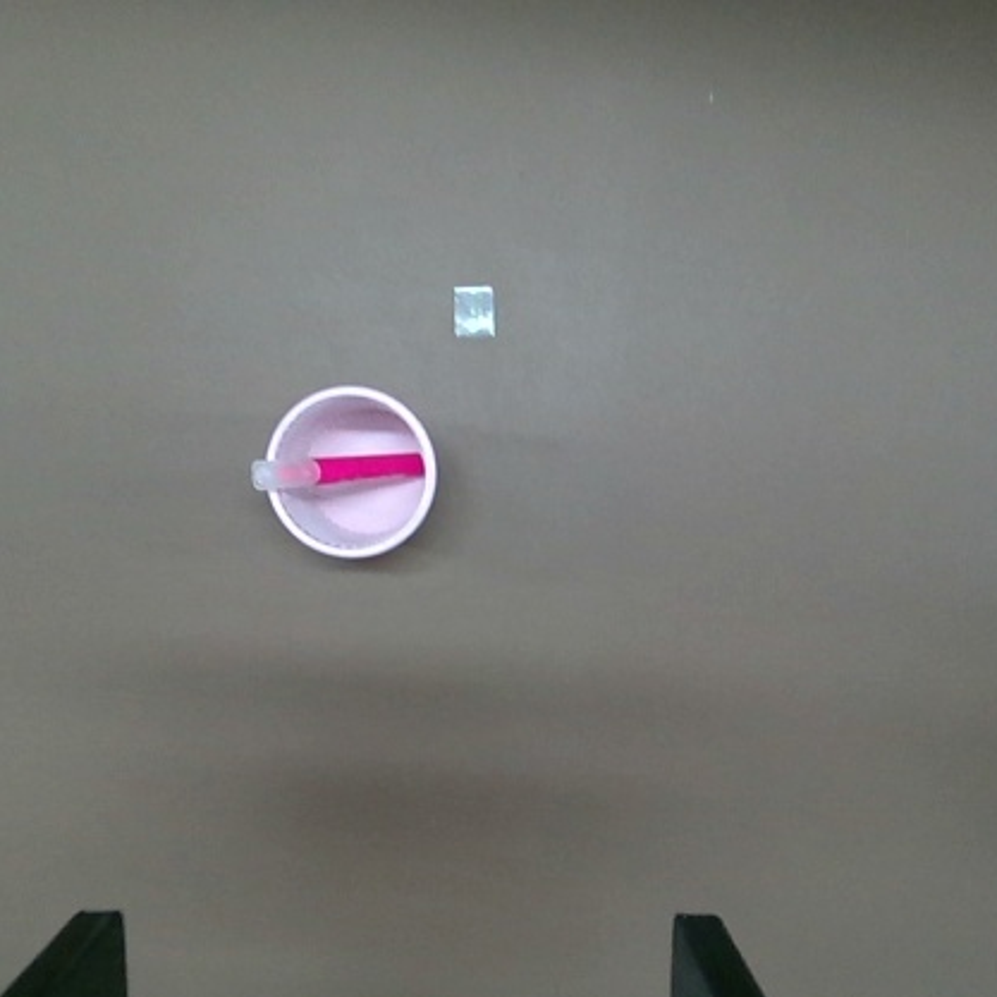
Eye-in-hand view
Vertical gripper aim correction toward the pink marker (wrist cam) ... up
required lateral move for the pink marker ... left
